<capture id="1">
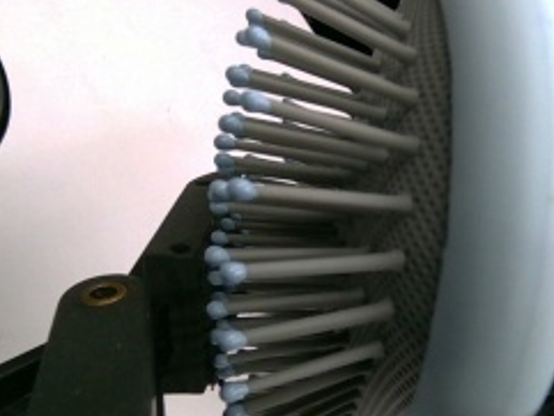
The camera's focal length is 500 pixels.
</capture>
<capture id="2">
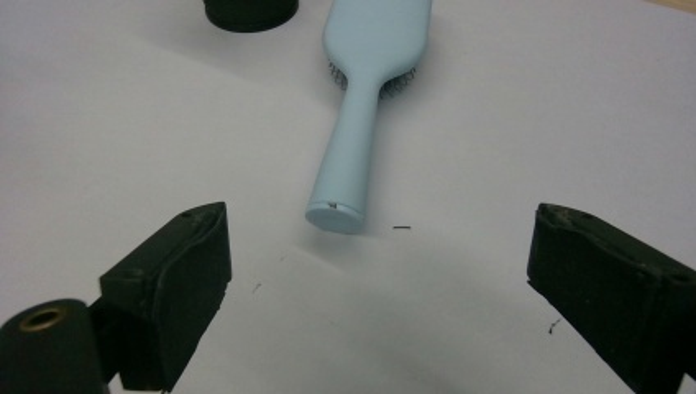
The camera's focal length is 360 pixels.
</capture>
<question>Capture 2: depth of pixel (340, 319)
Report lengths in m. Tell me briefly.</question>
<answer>Roughly 0.169 m.</answer>
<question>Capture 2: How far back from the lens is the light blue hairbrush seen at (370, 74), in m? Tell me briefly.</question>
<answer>0.218 m from the camera.</answer>
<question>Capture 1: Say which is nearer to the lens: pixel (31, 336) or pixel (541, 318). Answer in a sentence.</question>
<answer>It's pixel (541, 318).</answer>
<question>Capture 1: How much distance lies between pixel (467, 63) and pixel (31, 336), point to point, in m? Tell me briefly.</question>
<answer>About 0.219 m apart.</answer>
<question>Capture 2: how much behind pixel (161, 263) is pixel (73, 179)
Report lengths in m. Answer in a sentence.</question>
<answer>My estimate is 0.150 m.</answer>
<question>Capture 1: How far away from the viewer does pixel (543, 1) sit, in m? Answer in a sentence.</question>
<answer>That's 0.063 m.</answer>
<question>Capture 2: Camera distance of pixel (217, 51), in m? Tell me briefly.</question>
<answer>Approximately 0.284 m.</answer>
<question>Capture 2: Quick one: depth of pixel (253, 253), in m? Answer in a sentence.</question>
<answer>The camera is 0.188 m from pixel (253, 253).</answer>
